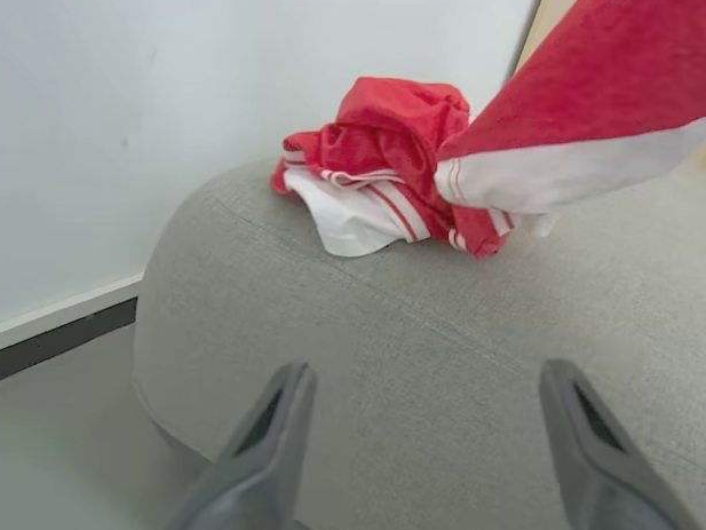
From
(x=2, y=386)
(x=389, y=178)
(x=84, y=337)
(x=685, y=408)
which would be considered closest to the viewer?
(x=685, y=408)

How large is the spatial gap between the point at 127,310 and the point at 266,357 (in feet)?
1.415

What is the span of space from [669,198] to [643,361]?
39.8cm

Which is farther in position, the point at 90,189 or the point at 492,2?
the point at 492,2

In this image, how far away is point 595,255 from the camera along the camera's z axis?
0.466m

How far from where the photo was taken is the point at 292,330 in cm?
41.7

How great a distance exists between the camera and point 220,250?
1.471 feet

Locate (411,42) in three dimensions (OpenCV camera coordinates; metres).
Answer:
(0.116, -0.426, 1.126)

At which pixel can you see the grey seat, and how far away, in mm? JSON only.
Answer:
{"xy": [483, 355], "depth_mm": 371}

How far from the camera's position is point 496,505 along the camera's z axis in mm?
358

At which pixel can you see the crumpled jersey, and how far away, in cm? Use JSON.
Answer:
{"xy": [367, 173], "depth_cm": 43.7}

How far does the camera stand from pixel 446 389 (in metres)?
0.370

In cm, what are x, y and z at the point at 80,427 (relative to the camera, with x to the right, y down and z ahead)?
(-30.3, 18.3, 63.3)

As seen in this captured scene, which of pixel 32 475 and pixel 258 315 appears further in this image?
pixel 32 475

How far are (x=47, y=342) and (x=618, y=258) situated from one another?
649 millimetres

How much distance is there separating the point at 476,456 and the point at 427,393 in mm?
54

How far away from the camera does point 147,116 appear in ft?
2.271

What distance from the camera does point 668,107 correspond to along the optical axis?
0.908 feet

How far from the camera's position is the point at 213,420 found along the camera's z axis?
47.8cm
